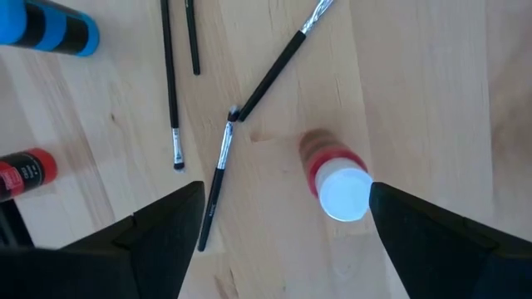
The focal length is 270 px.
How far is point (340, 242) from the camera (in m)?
0.24
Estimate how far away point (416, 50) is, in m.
0.20
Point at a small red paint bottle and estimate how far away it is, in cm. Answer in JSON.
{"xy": [28, 166], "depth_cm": 21.6}
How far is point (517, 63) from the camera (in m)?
0.20
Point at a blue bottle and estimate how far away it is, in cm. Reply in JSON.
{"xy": [43, 26], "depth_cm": 16.4}
